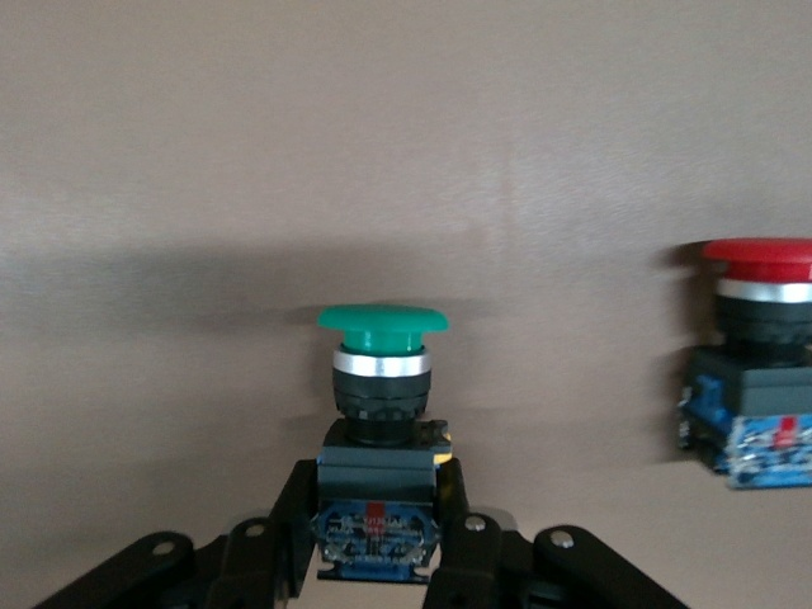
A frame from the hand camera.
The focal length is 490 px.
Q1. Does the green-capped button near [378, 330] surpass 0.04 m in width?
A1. no

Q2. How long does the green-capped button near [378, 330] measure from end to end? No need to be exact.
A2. That's around 0.03 m.

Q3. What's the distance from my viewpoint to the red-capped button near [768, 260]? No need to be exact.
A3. 0.15 m from the camera.

